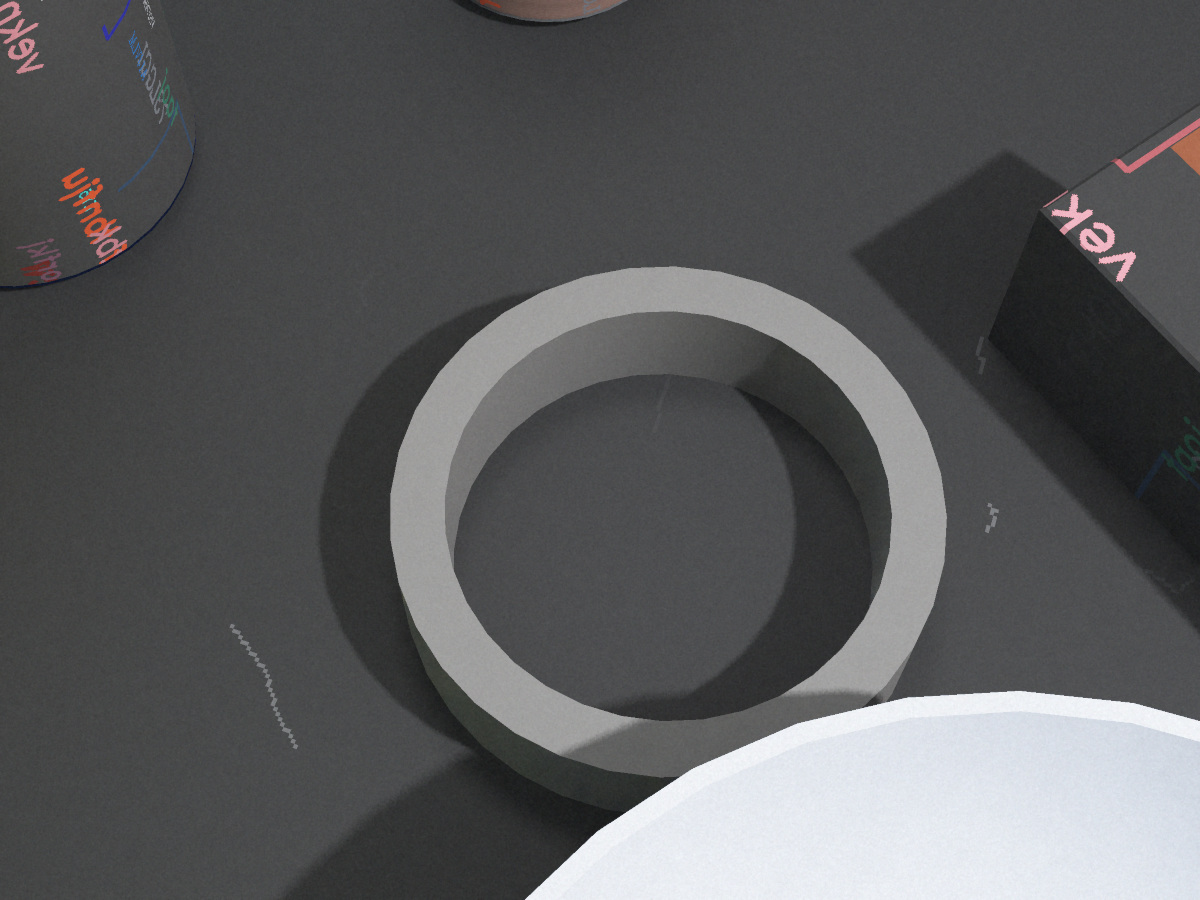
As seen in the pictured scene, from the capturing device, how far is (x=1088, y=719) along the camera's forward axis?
0.268 metres

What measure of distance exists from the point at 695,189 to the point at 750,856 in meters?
0.149

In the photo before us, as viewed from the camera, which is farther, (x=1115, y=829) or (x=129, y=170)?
(x=129, y=170)

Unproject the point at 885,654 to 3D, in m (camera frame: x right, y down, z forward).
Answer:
(0.047, 0.034, 0.309)

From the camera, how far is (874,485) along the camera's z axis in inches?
13.10

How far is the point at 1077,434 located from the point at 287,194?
0.527 ft

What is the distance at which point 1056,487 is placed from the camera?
1.144 feet

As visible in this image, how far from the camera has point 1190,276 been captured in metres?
0.314

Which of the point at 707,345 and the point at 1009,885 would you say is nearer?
the point at 1009,885

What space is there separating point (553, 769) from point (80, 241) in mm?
135

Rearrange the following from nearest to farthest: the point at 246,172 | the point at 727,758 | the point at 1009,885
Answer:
the point at 727,758 → the point at 1009,885 → the point at 246,172

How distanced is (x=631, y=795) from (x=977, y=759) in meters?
0.062

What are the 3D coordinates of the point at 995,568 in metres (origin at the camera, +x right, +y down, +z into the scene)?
(0.072, 0.021, 0.342)

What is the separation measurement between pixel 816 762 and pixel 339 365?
13.4cm

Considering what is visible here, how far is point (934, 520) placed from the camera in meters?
0.320

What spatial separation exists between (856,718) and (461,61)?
0.597ft

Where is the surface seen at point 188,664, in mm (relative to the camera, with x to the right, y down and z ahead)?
(-73, 38, 333)

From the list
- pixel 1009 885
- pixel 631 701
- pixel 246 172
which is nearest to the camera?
pixel 1009 885

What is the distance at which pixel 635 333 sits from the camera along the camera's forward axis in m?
0.343

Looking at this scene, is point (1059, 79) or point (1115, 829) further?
point (1059, 79)

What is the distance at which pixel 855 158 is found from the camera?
380 millimetres

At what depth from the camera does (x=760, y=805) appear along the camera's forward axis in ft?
0.895

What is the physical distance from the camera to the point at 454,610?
1.023 feet
